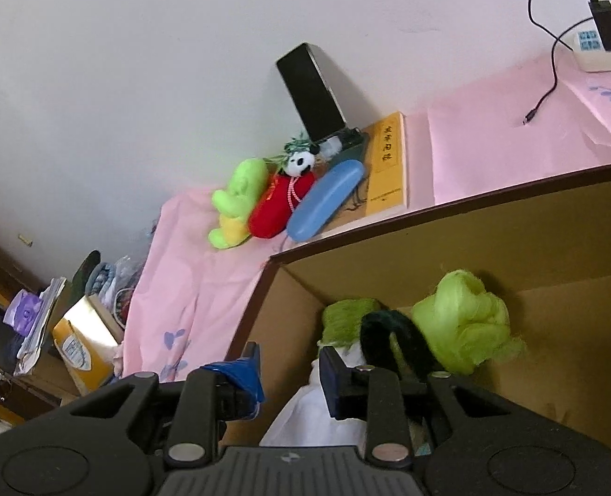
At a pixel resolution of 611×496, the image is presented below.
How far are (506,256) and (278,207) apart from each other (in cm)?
41.3

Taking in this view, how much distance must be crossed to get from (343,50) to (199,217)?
476mm

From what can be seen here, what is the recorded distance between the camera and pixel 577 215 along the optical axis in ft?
0.575

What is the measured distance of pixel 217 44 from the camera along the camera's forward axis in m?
0.530

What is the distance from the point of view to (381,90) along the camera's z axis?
0.547 meters

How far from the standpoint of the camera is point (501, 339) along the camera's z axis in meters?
0.201

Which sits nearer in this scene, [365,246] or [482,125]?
[365,246]

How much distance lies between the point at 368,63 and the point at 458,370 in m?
0.490

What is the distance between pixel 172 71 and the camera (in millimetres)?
585

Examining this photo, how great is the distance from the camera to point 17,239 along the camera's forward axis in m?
1.326

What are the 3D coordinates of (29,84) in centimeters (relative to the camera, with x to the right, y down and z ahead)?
(-72.4, -45.2, 62.6)

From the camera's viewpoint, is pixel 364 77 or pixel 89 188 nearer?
pixel 364 77

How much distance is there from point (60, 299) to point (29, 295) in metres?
0.163

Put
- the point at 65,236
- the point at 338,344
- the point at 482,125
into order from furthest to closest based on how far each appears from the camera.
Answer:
the point at 65,236
the point at 482,125
the point at 338,344

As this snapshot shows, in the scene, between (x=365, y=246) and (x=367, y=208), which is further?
(x=367, y=208)

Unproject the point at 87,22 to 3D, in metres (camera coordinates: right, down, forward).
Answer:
(-0.442, -0.480, 0.501)

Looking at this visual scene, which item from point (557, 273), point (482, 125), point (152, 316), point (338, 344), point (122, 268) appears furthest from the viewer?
point (122, 268)

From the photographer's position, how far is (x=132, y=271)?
0.840 metres

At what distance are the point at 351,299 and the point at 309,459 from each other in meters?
0.287

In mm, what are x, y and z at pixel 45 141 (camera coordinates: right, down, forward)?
(-762, -332, 780)

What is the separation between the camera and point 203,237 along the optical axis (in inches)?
29.00

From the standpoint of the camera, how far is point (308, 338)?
1.109 ft

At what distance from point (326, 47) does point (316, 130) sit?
0.146m
